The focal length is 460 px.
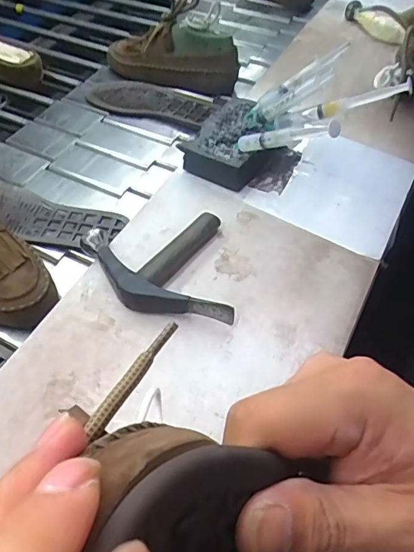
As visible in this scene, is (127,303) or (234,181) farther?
(234,181)

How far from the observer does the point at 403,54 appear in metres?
0.561

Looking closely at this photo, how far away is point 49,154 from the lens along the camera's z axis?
659 millimetres

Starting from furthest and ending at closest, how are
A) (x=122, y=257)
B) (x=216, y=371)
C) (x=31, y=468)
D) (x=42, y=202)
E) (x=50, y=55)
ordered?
1. (x=50, y=55)
2. (x=42, y=202)
3. (x=122, y=257)
4. (x=216, y=371)
5. (x=31, y=468)

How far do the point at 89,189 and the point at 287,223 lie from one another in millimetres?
276

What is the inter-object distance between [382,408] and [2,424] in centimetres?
30.2

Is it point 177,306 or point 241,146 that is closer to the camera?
point 177,306

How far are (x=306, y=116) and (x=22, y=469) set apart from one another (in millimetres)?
471

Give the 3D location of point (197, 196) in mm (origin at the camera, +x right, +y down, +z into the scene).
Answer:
(-10, -88, 512)

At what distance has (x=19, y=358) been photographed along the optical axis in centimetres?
39.1

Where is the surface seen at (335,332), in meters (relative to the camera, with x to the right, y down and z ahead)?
(0.114, 0.050, 0.410)

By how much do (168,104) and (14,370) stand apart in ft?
1.617

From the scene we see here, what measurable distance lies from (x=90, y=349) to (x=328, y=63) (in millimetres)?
410

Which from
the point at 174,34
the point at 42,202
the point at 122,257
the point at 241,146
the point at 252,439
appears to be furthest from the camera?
the point at 174,34

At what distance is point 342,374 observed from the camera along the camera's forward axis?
164mm

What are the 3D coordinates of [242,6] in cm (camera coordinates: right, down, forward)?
(7.4, -56.3, 98.2)

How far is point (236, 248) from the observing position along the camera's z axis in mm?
468

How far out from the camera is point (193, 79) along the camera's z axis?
2.446 feet

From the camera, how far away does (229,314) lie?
39.8 cm

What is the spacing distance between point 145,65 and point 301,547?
75.6cm

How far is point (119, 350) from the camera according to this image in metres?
0.393

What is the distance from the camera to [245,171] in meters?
0.525

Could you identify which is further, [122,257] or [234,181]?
[234,181]
